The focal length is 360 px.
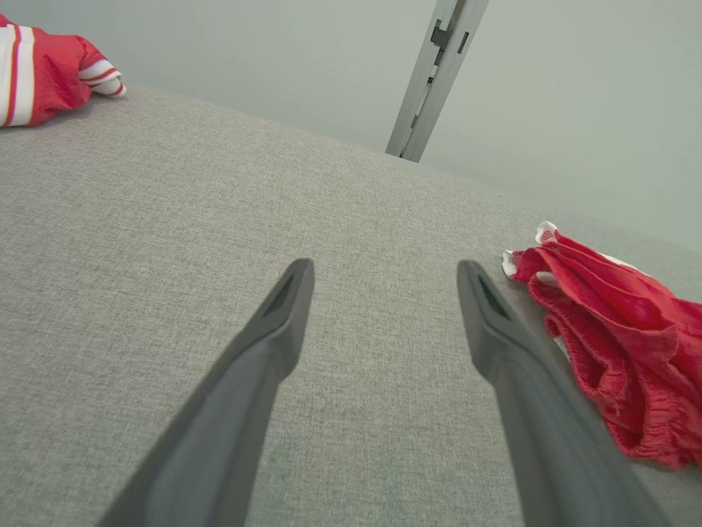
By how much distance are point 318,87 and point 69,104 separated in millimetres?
444

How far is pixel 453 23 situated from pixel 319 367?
25.21 inches

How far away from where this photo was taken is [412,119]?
68.6 cm

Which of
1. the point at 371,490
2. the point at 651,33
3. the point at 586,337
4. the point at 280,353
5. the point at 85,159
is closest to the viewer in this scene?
the point at 280,353

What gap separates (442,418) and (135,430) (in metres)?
0.139

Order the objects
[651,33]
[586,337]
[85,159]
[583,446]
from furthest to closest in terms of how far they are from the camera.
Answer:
[651,33]
[85,159]
[586,337]
[583,446]

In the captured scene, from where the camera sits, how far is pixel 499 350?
7.4 centimetres

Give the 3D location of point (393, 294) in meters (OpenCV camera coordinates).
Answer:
(0.029, 0.020, 0.233)

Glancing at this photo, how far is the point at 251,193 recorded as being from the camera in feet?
0.896

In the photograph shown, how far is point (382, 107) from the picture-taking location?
67.0 cm

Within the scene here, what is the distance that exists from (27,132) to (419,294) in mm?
308

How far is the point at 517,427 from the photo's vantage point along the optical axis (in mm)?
65

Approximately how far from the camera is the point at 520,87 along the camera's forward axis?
0.639 meters

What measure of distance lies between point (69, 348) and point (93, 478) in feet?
0.189

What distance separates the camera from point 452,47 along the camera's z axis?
1.977 ft

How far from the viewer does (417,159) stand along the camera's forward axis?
0.738 m

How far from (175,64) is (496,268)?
650mm

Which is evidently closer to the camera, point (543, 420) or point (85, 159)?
point (543, 420)

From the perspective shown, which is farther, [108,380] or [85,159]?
[85,159]

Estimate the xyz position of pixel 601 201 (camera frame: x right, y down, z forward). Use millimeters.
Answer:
(593, -146, 788)

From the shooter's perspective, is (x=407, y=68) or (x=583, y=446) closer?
(x=583, y=446)

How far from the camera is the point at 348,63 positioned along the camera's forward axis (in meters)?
0.620

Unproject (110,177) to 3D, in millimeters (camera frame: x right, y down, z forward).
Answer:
(-162, -59, 247)
